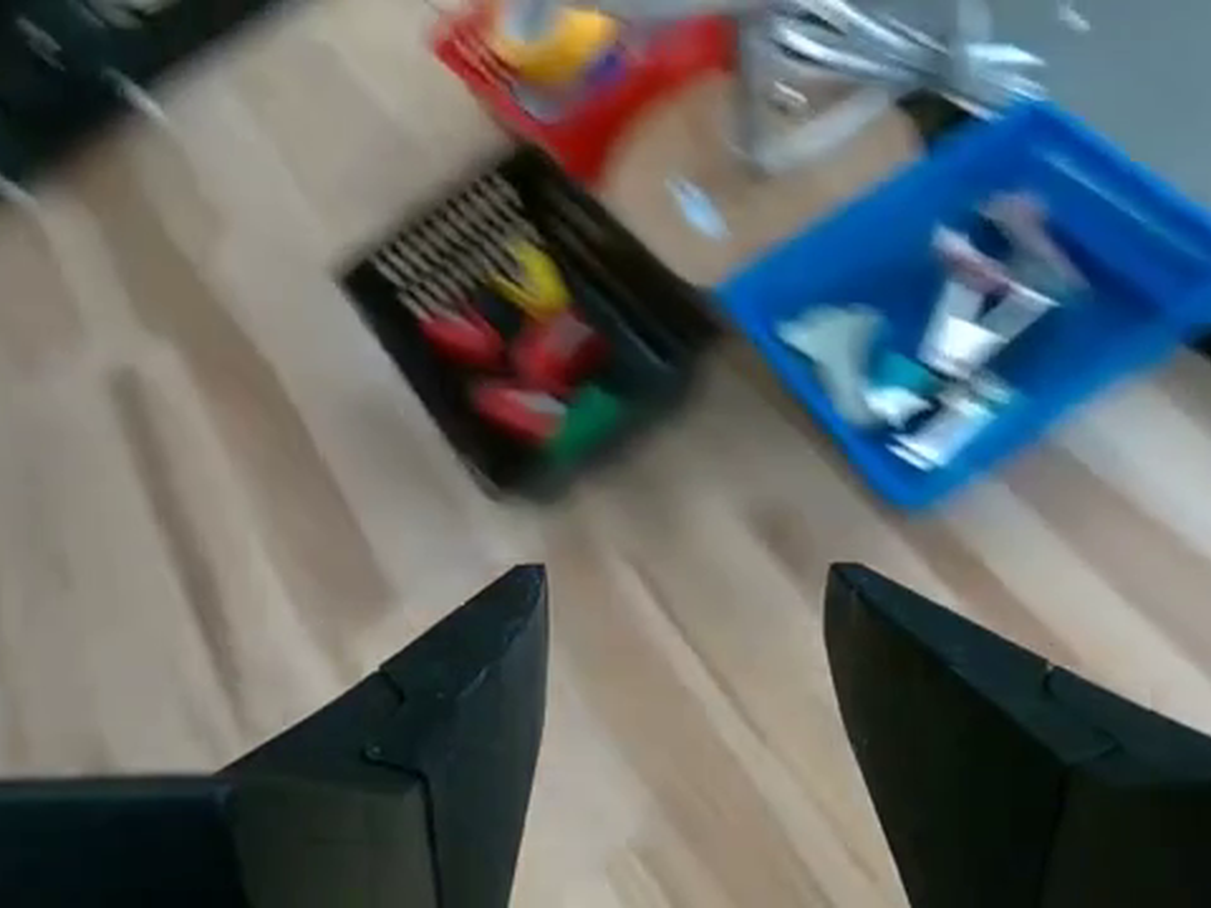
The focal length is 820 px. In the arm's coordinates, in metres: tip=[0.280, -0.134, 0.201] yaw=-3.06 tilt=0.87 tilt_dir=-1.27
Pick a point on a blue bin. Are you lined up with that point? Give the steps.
Blue bin: at (1164, 261)
Where the gripper would land if lowered straight down: (793, 774)
Offset right in the picture ~ 0.153 m
Offset up in the picture ~ 0.171 m
Picture right, in the arm's axes = (cos(yaw), sin(yaw)) = (cos(-3.06), sin(-3.06)) = (-0.997, -0.082)
Picture up, in the arm's axes = (-sin(yaw), cos(yaw)) = (0.082, -0.997)
Move = offset right * picture right + offset up * picture up = 0.153 * (-0.997, -0.082) + 0.171 * (0.082, -0.997) = (-0.139, -0.183) m
New position = tip + move = (0.280, -0.134) + (-0.139, -0.183) = (0.141, -0.317) m
Distance to move = sqrt((-0.139)**2 + (-0.183)**2) = 0.230 m
Lined up (within 0.02 m)? 0.230 >= 0.02, so no
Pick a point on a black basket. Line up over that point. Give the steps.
Black basket: at (518, 200)
Where the gripper would land if lowered straight down: (793, 774)
Offset right in the picture ~ -0.105 m
Offset up in the picture ~ 0.255 m
Picture right, in the arm's axes = (cos(yaw), sin(yaw)) = (cos(-3.06), sin(-3.06)) = (-0.997, -0.082)
Picture up, in the arm's axes = (-sin(yaw), cos(yaw)) = (0.082, -0.997)
Move = offset right * picture right + offset up * picture up = -0.105 * (-0.997, -0.082) + 0.255 * (0.082, -0.997) = (0.126, -0.246) m
New position = tip + move = (0.280, -0.134) + (0.126, -0.246) = (0.406, -0.380) m
Distance to move = sqrt(0.126**2 + (-0.246)**2) = 0.276 m
Lined up before moving (within 0.02 m)? 0.276 >= 0.02, so no
